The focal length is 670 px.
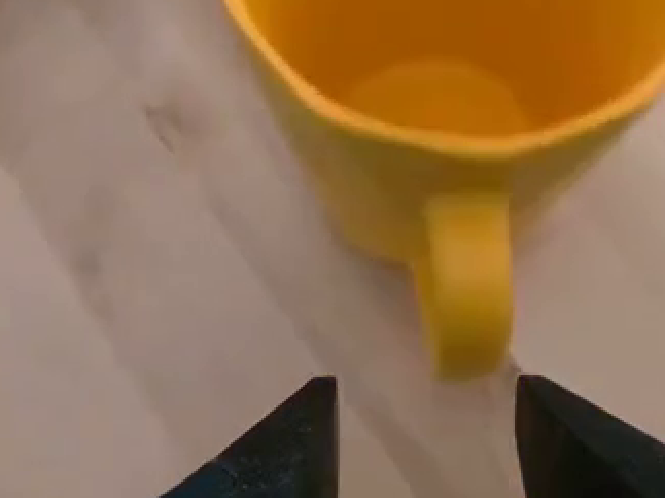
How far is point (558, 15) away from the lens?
16.1 centimetres

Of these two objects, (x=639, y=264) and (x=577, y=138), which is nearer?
(x=577, y=138)

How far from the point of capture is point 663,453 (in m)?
0.073

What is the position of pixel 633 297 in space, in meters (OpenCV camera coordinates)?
(0.085, 0.014, 0.183)

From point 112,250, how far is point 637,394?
156 mm

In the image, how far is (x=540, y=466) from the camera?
0.297ft

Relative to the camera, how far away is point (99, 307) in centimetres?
19.9

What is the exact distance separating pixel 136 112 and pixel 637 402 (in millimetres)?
173

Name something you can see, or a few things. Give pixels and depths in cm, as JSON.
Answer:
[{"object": "glossy orange-yellow ceramic mug", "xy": [470, 64], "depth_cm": 20.1}]

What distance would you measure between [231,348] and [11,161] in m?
0.095

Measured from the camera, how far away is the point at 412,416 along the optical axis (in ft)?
0.586

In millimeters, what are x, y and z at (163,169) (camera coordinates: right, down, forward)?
(-51, -24, 211)

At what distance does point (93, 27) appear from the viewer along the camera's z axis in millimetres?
231

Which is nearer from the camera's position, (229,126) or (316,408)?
(316,408)

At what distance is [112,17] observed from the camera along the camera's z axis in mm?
232

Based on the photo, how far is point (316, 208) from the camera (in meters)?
0.201

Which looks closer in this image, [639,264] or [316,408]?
[316,408]

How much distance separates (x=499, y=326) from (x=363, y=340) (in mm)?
81
